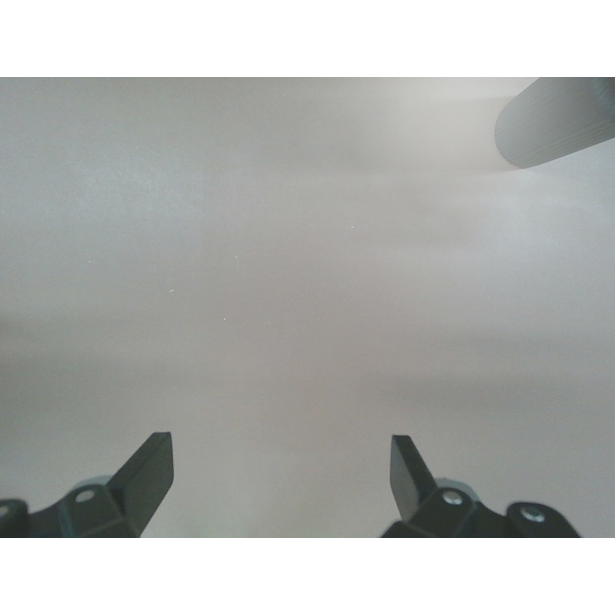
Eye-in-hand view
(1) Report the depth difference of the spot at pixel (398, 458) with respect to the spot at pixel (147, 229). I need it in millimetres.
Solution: -407mm
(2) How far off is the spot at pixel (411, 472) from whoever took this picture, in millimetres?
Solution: 118mm
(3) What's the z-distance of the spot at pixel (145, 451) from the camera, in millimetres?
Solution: 129mm
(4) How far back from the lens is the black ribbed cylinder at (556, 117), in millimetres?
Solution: 363mm
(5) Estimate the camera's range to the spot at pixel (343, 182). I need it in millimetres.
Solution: 521mm
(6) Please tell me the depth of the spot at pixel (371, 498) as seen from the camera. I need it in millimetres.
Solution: 605mm
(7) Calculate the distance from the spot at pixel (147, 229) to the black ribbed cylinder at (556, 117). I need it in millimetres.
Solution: 520mm
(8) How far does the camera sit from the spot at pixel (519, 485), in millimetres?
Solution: 589mm
